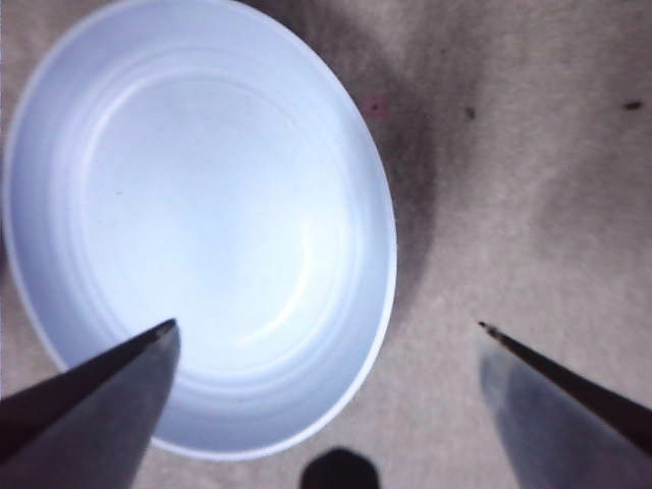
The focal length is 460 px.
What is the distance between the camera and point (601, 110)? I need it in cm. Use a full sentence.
Point (601, 110) lies at roughly 16.0 cm from the camera.
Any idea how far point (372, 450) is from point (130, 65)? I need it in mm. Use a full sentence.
The vector from point (372, 450) to point (130, 65) has a length of 215 mm.
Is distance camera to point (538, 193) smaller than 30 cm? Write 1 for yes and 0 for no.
1
